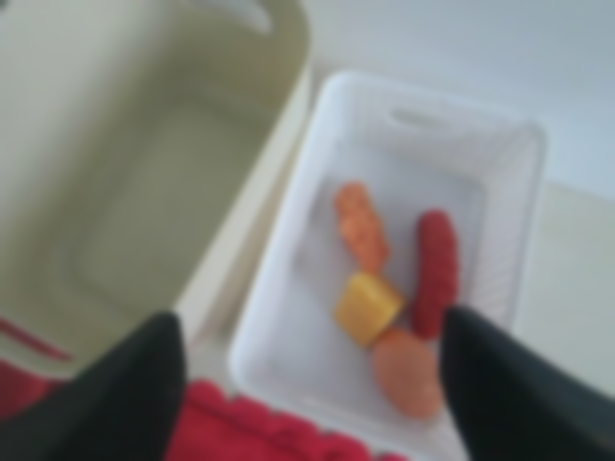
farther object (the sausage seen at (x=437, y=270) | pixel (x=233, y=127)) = pixel (x=233, y=127)
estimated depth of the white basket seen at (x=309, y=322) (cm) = 34.8
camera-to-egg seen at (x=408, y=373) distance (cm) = 30.6
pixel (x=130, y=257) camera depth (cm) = 37.4
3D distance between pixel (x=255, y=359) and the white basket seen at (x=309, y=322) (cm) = 5.6
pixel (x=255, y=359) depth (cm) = 30.8
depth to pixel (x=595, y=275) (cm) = 34.1
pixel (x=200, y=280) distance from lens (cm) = 23.8
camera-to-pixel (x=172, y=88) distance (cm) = 41.0
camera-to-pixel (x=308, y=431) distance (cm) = 32.3
